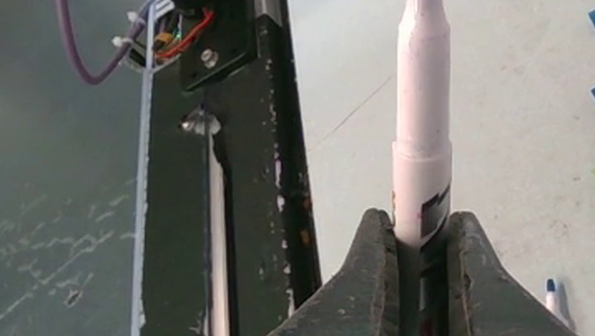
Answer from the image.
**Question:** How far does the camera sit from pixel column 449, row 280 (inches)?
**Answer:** 4.7 in.

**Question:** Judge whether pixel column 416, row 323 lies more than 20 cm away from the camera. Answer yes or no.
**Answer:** No

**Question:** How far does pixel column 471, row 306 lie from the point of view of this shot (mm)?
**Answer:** Its depth is about 92 mm.

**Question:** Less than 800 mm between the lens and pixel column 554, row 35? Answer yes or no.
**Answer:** Yes

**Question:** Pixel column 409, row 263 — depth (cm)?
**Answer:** Approximately 12.0 cm.

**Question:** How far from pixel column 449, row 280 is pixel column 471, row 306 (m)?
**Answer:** roughly 0.026 m

